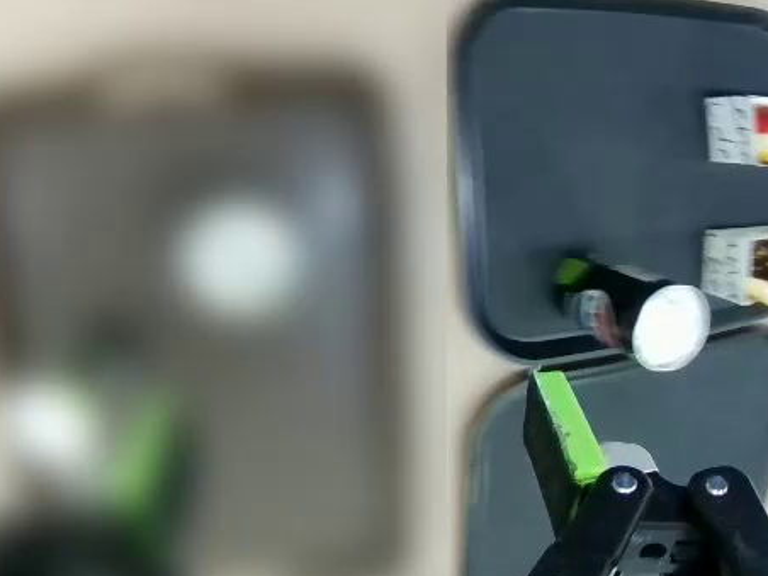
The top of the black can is 11.7 centimeters above the table.
